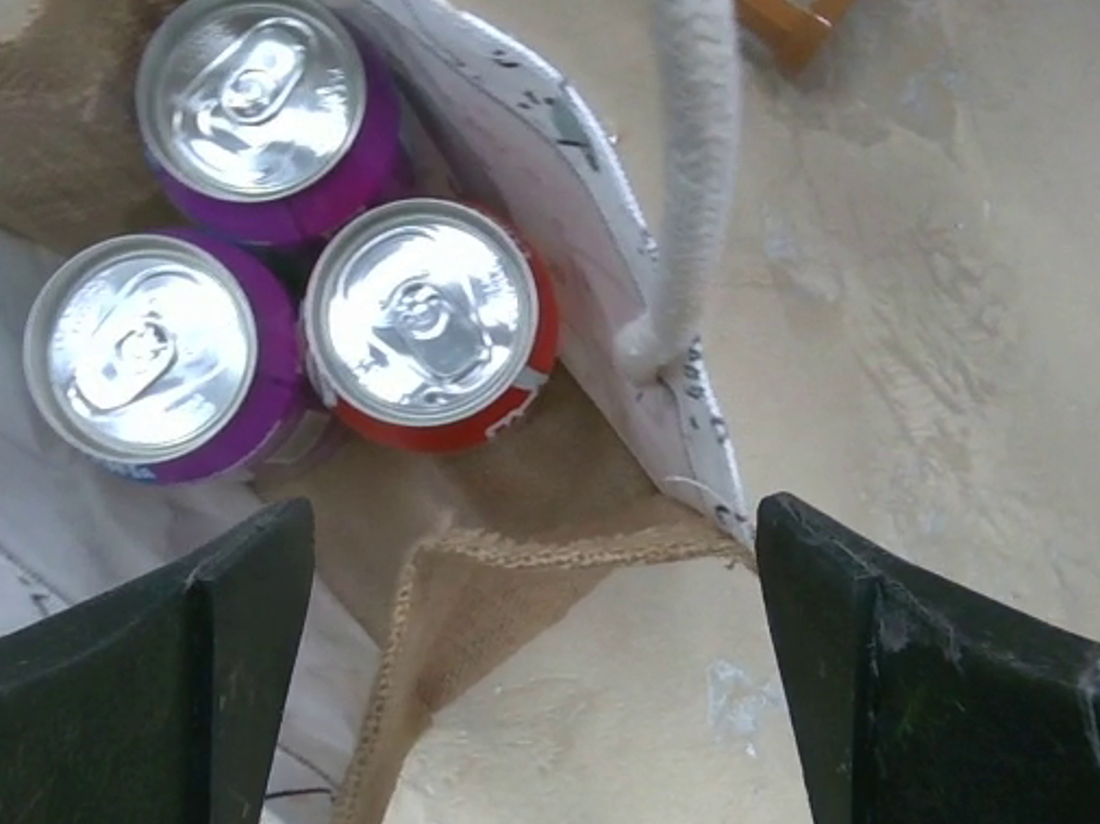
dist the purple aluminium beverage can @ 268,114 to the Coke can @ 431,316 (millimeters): 62
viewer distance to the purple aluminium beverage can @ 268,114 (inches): 8
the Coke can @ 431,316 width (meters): 0.06
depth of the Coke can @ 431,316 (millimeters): 200
